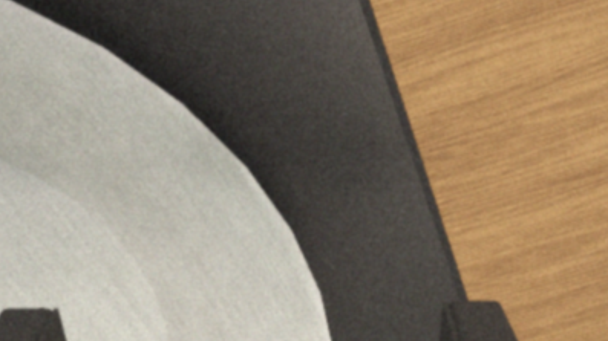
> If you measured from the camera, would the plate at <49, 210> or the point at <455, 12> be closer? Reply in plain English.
the plate at <49, 210>
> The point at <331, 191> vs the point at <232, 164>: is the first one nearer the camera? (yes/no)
no
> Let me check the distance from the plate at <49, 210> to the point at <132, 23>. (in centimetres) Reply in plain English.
It's about 5.2 centimeters.
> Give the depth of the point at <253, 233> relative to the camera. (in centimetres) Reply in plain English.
15.3 centimeters or so.
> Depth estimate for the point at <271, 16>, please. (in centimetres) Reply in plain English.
The camera is 14.9 centimeters from the point at <271, 16>.
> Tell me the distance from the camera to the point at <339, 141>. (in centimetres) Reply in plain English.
It's 16.3 centimeters away.
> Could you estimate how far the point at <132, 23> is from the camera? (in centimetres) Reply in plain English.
About 15.0 centimeters from the camera.
